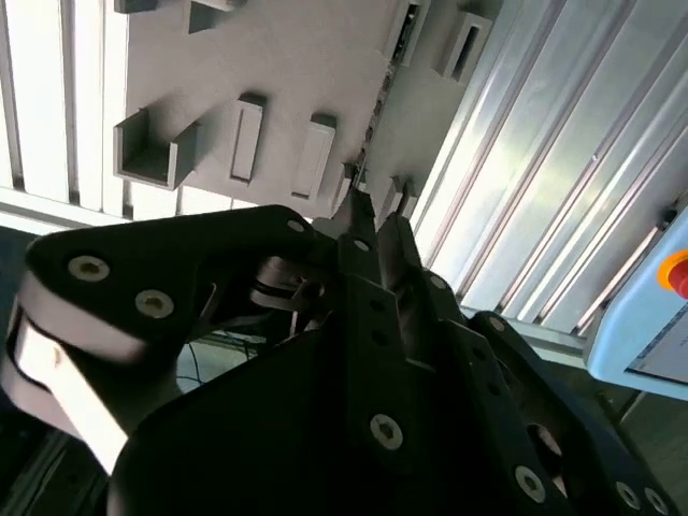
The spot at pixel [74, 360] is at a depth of 6.9 cm.
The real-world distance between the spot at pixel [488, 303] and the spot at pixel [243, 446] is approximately 33.9 cm.
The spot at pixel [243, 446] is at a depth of 6.2 cm.
